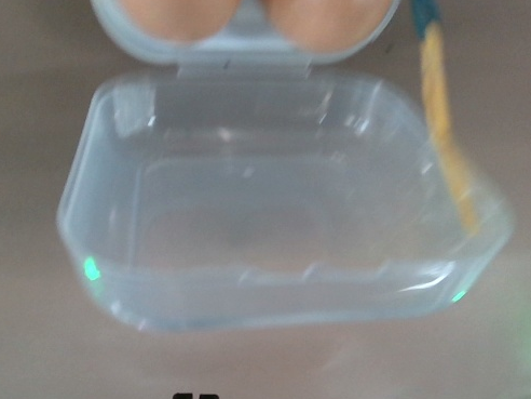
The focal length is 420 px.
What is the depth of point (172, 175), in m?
0.213
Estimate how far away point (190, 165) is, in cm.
21.0
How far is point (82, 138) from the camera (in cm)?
19.2
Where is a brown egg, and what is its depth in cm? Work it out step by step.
Pixel: (177, 18)
Endpoints: (131, 19), (230, 19)
Size in the image = 230 - 131 = 99 px
Real size ≈ 3.0 cm
Depth = focal length · real size / size in the image = 420 · 3.0 / 99 = 12.7 cm
